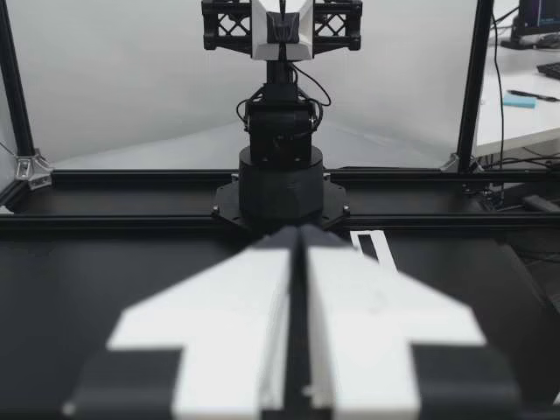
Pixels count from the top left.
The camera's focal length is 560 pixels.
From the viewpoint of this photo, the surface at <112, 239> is 29in away.
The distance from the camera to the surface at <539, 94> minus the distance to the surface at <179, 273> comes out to 24in.
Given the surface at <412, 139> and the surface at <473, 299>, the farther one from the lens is the surface at <412, 139>.
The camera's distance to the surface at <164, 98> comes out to 39in.
